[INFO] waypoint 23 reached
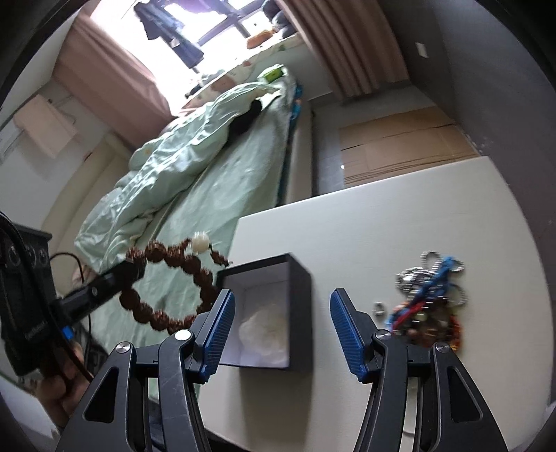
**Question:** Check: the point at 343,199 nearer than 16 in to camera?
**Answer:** yes

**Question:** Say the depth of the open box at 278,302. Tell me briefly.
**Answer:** I'd estimate 9.8 in.

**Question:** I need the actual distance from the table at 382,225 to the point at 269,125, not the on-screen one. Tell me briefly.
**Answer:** It comes to 22.5 in.

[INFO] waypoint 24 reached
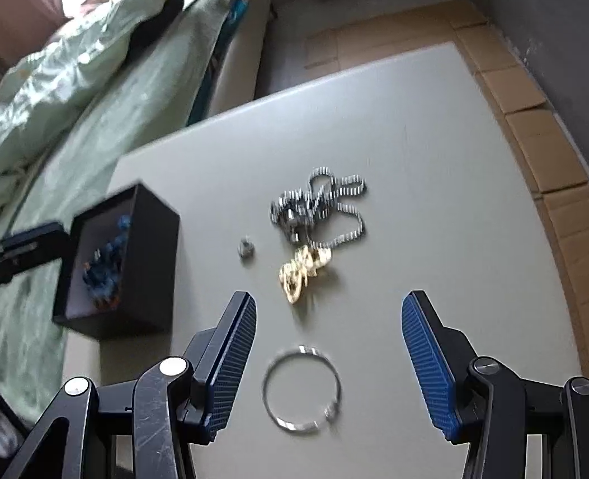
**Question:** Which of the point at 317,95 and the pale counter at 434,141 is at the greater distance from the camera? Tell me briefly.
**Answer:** That's the point at 317,95.

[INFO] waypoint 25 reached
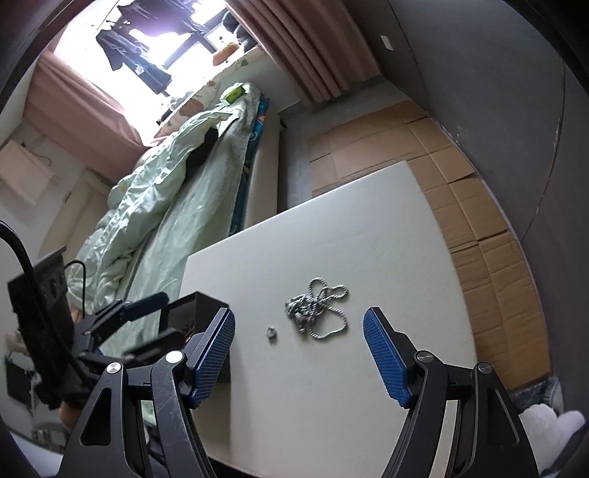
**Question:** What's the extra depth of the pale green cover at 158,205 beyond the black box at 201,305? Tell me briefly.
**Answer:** Close to 16.0 in.

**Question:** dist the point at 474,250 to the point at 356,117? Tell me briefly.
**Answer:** 39.1 in or so.

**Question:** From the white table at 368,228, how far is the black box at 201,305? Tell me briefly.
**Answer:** About 8.7 in, straight-line.

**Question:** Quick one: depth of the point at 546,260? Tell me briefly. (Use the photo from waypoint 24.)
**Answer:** About 6.2 in from the camera.

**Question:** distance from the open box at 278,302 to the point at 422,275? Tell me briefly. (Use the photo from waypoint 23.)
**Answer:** Looks like 6.5 in.

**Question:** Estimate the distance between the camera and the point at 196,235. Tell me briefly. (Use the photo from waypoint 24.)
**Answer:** The point at 196,235 sits about 11.5 in away.

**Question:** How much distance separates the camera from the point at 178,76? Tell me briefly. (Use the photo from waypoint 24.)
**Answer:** Maybe 23.4 in.

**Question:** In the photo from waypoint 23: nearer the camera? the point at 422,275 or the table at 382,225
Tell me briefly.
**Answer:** the point at 422,275

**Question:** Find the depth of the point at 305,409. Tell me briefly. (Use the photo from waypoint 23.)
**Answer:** Estimated at 6.5 in.

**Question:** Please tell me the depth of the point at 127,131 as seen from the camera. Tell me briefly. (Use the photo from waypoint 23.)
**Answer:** Close to 62.4 in.

